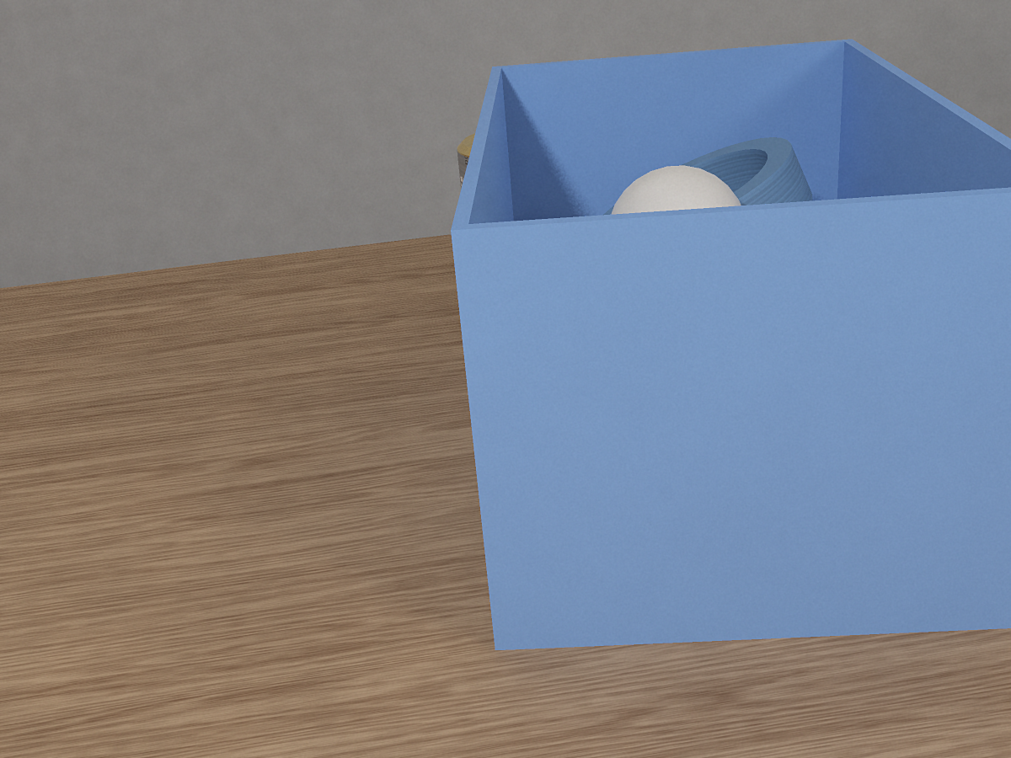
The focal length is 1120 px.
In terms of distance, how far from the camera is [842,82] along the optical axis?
625 millimetres

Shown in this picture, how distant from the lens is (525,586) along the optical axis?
42.2 cm

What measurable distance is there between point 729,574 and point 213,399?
0.36 metres

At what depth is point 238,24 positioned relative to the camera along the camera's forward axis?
2712 mm

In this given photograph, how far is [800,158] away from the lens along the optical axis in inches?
25.39

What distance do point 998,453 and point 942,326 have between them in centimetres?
5.5

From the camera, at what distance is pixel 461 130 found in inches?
111.68

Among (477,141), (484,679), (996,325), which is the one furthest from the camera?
(477,141)

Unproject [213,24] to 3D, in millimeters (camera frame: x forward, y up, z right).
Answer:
(2711, 856, -705)

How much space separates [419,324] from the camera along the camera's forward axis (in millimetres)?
746

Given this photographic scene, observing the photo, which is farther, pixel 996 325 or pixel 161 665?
pixel 161 665

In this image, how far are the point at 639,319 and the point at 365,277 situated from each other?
0.49m

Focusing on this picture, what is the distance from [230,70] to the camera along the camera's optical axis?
275.7cm

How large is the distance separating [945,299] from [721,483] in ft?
0.32

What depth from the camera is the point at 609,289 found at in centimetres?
37.0

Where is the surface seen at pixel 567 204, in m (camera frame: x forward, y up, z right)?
(0.661, 0.103, 0.036)

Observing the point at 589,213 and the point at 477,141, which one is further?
the point at 589,213

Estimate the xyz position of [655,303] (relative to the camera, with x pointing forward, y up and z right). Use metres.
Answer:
(0.371, 0.025, 0.050)

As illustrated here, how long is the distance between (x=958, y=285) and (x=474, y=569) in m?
0.23

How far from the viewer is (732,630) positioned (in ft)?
1.40

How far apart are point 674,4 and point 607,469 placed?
99.75 inches

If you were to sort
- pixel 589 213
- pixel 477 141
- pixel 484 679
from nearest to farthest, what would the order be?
1. pixel 484 679
2. pixel 477 141
3. pixel 589 213

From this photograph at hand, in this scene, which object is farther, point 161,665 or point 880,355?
point 161,665
